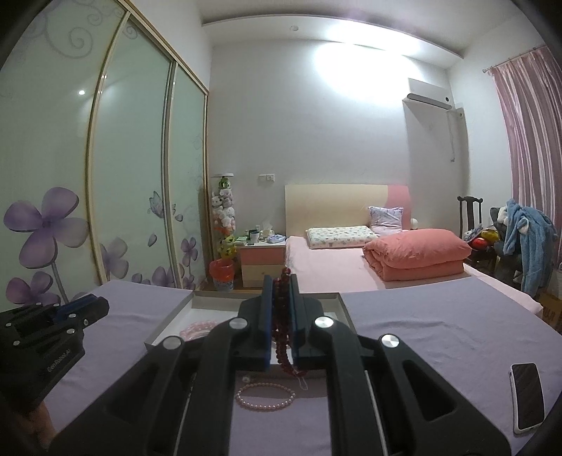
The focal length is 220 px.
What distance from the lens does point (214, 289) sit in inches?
83.70

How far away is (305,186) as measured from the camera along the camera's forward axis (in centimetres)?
224.1

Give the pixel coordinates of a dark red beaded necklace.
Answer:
[282,316]

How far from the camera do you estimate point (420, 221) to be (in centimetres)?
227.7

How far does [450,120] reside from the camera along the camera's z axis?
204.2cm

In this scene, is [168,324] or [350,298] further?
[350,298]

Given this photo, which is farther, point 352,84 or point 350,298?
point 352,84

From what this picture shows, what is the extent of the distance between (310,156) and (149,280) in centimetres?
193.6

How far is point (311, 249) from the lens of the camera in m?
1.873

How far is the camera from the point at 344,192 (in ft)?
7.289

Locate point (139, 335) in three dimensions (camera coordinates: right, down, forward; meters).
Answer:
(-0.267, 0.201, 0.307)

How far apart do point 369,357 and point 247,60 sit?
2.955m

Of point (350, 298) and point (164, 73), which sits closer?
point (350, 298)

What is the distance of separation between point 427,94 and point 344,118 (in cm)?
129.0

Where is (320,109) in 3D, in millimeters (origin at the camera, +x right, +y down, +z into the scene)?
(453, -1344, 2144)

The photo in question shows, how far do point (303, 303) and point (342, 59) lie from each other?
9.819ft

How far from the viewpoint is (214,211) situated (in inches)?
85.79

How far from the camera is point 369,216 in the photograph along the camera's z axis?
7.309 feet

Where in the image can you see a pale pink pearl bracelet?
[265, 395]
